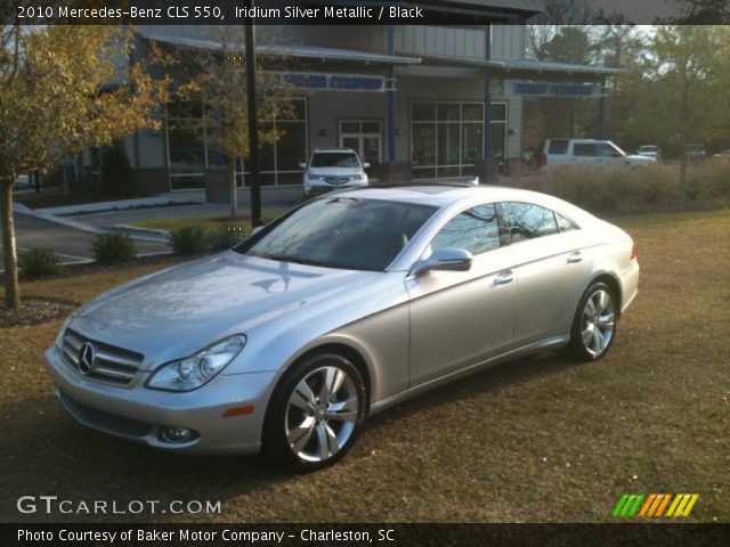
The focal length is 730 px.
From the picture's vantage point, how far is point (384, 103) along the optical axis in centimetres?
3203

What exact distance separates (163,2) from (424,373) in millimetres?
7945

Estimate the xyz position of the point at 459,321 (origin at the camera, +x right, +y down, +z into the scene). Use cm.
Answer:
(61, 32, 476)

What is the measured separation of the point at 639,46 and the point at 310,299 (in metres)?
19.7

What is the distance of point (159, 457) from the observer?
4156 mm

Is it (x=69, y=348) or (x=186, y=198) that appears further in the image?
(x=186, y=198)

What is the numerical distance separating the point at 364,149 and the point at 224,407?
28.6 m

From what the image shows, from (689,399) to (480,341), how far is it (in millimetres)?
1546

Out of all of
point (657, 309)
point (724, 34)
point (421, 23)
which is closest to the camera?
point (657, 309)

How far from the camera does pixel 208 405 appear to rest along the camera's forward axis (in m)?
3.59

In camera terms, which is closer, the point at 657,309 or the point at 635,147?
the point at 657,309

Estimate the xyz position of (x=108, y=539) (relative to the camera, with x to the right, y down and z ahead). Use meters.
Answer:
(-1.17, 1.22, 3.35)

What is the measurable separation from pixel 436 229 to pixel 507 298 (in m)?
0.74

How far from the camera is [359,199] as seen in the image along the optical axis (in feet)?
17.6

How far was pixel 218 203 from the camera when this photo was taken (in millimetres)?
22734

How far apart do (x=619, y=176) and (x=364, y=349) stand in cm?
1542

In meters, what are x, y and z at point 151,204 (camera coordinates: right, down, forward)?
(-6.51, -2.10, 22.23)

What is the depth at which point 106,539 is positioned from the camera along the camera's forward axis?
3.35 metres

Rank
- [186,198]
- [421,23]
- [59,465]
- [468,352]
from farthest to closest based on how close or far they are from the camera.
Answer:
1. [421,23]
2. [186,198]
3. [468,352]
4. [59,465]

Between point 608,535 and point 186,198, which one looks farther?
point 186,198

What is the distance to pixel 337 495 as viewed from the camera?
3742 millimetres

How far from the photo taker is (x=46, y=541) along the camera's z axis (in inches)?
132

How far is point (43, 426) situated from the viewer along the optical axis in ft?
15.1
